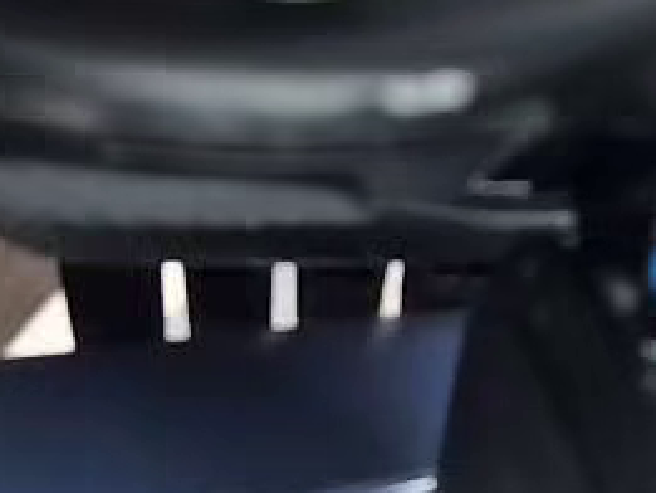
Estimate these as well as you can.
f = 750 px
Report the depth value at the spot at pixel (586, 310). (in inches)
2.2
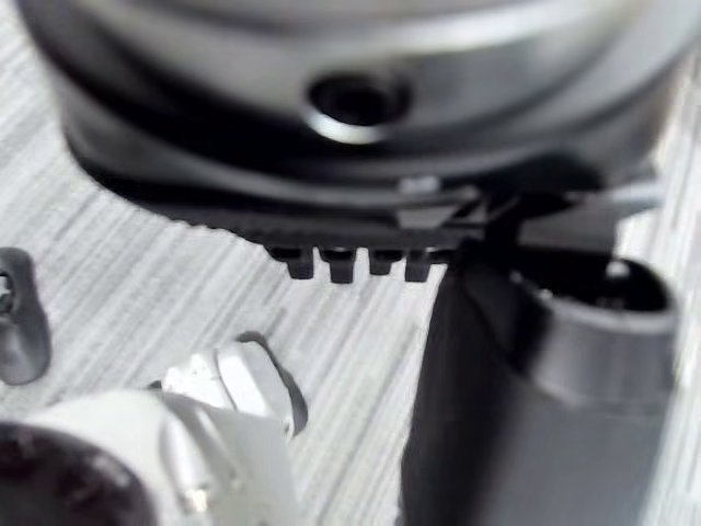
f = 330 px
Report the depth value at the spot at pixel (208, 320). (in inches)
21.5
